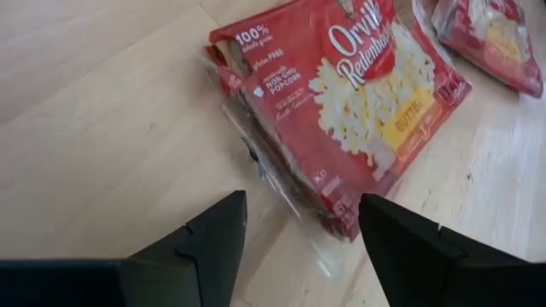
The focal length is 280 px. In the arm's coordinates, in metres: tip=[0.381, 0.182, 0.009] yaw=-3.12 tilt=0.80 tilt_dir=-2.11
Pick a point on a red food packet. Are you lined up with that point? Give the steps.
Red food packet: pixel (355, 89)
Going straight down, the gripper lands at: (289, 204)
Offset right in the picture ≈ 0.029 m
Offset up in the picture ≈ 0.054 m
Picture right, in the arm's axes = (cos(yaw), sin(yaw)) = (cos(-3.12), sin(-3.12)) = (-1.000, -0.022)
Picture up, in the arm's axes = (-sin(yaw), cos(yaw)) = (0.022, -1.000)
Move = offset right × picture right + offset up × picture up = 0.029 × (-1.000, -0.022) + 0.054 × (0.022, -1.000) = (-0.028, -0.055) m
Goal = tip + move = (0.381, 0.182) + (-0.028, -0.055) = (0.353, 0.127) m
Length of the move = √((-0.028)² + (-0.055)²) = 0.062 m
Lined up (within 0.02 m)? 0.062 ≥ 0.02, so no
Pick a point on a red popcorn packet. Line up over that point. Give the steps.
Red popcorn packet: pixel (480, 28)
Going straight down, the gripper lands at: (289, 204)
Offset right in the picture ≈ 0.162 m
Offset up in the picture ≈ 0.142 m
Picture right, in the arm's axes = (cos(yaw), sin(yaw)) = (cos(-3.12), sin(-3.12)) = (-1.000, -0.022)
Picture up, in the arm's axes = (-sin(yaw), cos(yaw)) = (0.022, -1.000)
Move = offset right × picture right + offset up × picture up = 0.162 × (-1.000, -0.022) + 0.142 × (0.022, -1.000) = (-0.159, -0.146) m
Goal = tip + move = (0.381, 0.182) + (-0.159, -0.146) = (0.222, 0.036) m
Length of the move = √((-0.159)² + (-0.146)²) = 0.216 m
Already lined up (within 0.02 m)? 0.216 ≥ 0.02, so no
